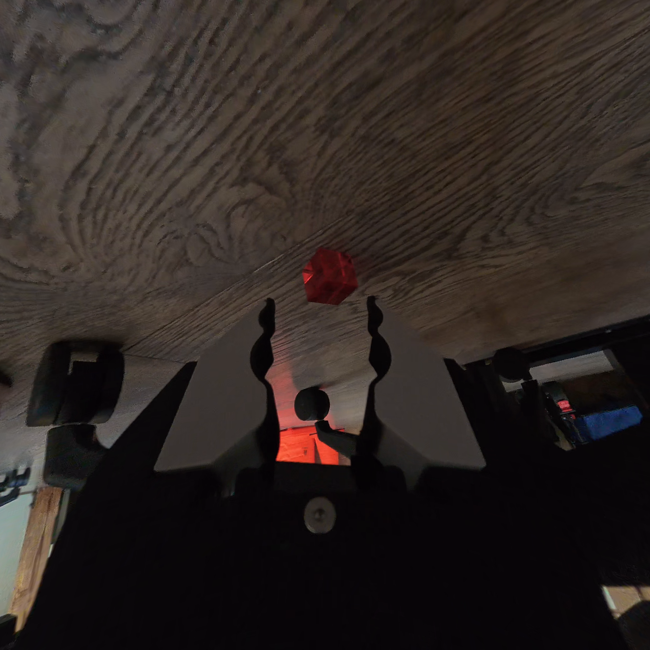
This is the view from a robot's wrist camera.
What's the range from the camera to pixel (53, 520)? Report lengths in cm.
It's about 293.5 centimeters away.
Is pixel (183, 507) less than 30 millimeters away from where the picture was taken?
no
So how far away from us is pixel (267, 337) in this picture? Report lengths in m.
About 0.110 meters.
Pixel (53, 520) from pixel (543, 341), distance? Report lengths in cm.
Close to 461.0 centimeters.
